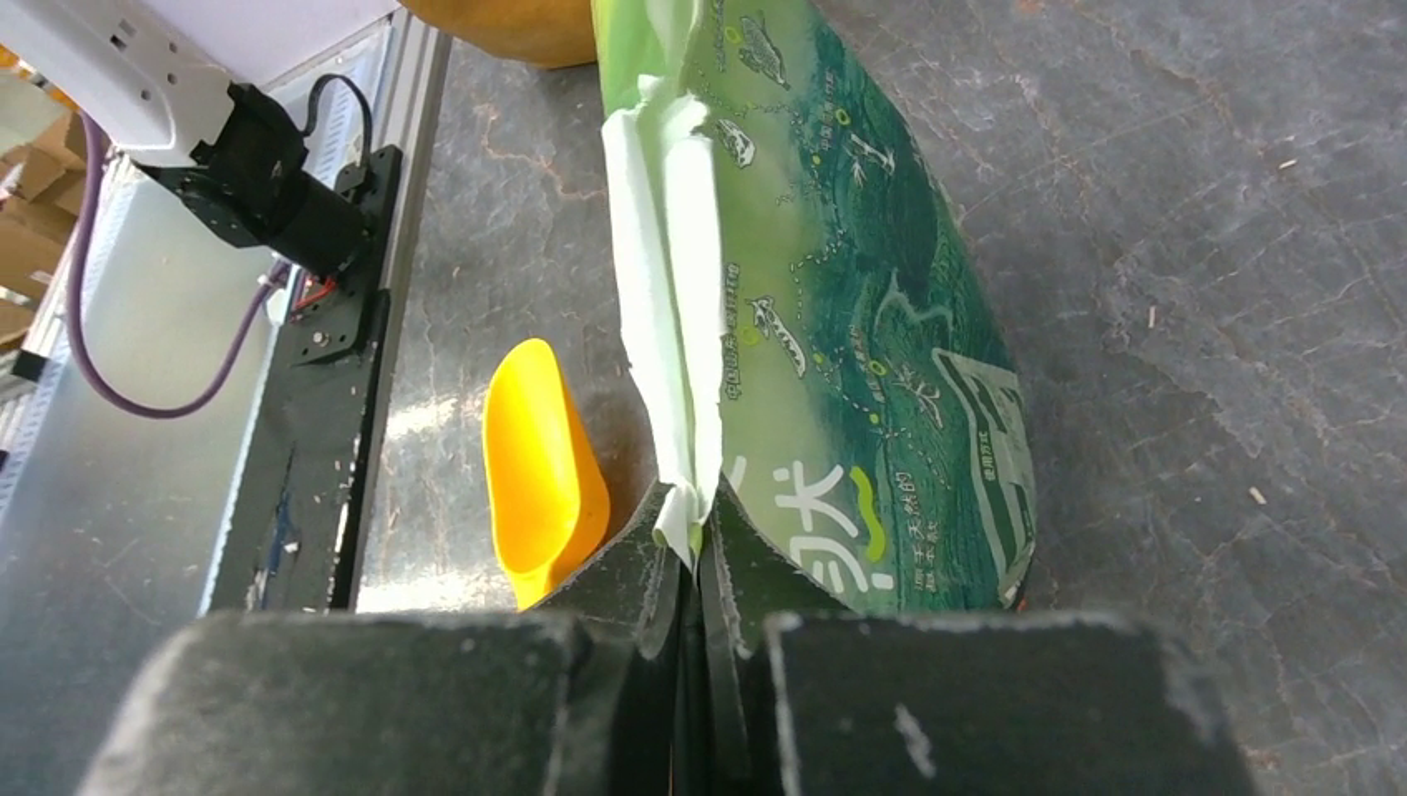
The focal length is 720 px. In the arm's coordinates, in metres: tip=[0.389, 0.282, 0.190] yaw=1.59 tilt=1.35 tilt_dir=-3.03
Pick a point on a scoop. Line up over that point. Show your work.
Scoop: pixel (550, 501)
Going straight down, the gripper lands at: (864, 611)
Error right in the picture ≈ -0.150 m
Error up in the picture ≈ 0.063 m
Picture right, in the arm's axes = (cos(yaw), sin(yaw)) = (cos(1.59), sin(1.59)) = (-0.019, 1.000)
Picture up, in the arm's axes = (-sin(yaw), cos(yaw)) = (-1.000, -0.019)
Move = error right × picture right + error up × picture up = -0.150 × (-0.019, 1.000) + 0.063 × (-1.000, -0.019) = (-0.060, -0.151) m
Goal = tip + move = (0.389, 0.282) + (-0.060, -0.151) = (0.329, 0.131) m
Length of the move = √((-0.060)² + (-0.151)²) = 0.162 m
Lined up to begin with (within 0.02 m)? 0.162 ≥ 0.02, so no
